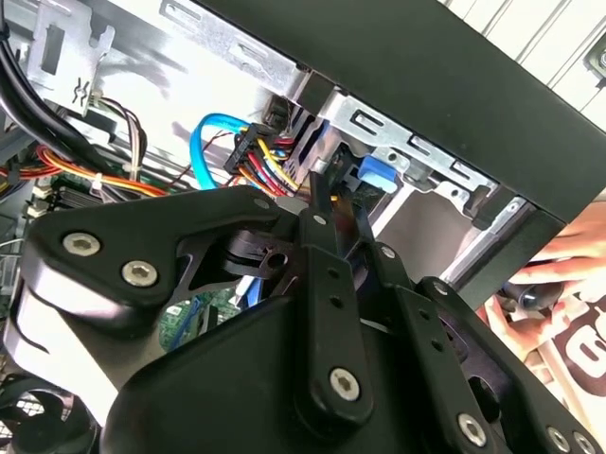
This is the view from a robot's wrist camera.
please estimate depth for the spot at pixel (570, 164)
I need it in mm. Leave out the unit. 146
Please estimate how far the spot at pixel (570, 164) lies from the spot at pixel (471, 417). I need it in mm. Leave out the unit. 123
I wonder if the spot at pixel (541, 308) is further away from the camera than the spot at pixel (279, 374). Yep
